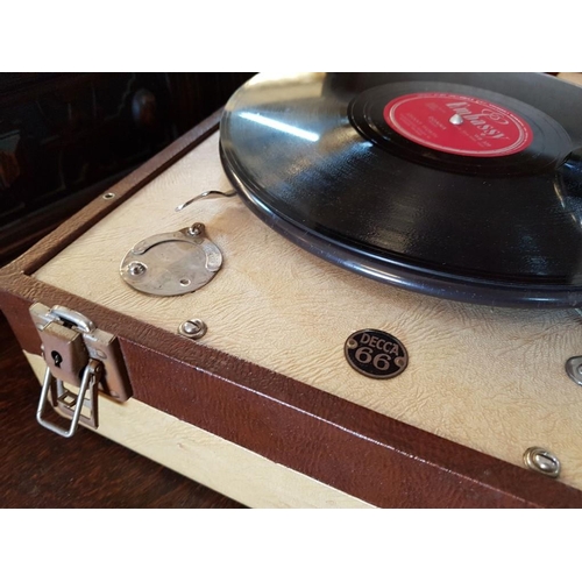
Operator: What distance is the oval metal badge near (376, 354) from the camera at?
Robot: About 33.9 centimeters.
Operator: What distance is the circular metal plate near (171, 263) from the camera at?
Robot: About 37.4 centimeters.
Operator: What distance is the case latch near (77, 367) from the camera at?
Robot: About 35.4 centimeters.
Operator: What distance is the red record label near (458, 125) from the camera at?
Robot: About 43.7 centimeters.
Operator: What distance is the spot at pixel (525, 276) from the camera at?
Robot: About 34.2 centimeters.
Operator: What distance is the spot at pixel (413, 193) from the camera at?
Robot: About 37.7 centimeters.
